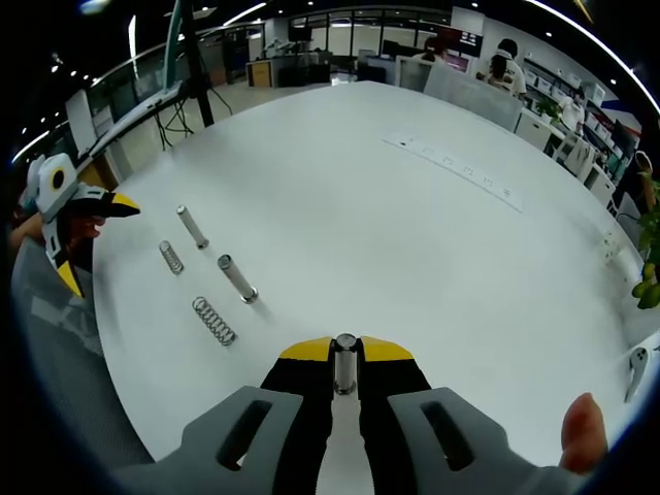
Q1. which is nearer, pixel x=344, y=67 or pixel x=477, y=128
Format: JSON
A1. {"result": "pixel x=477, y=128"}

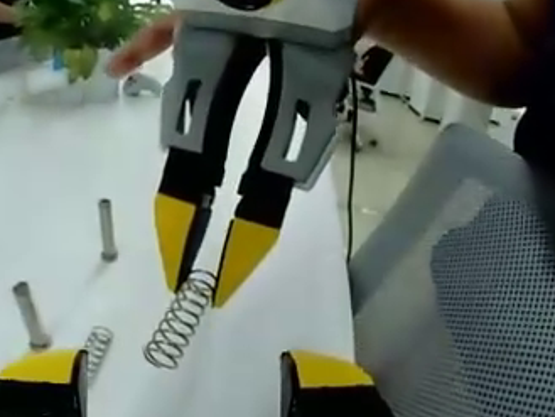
Q2. which is nearer, pixel x=144, y=395 or pixel x=461, y=243
Format: JSON
A2. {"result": "pixel x=144, y=395"}

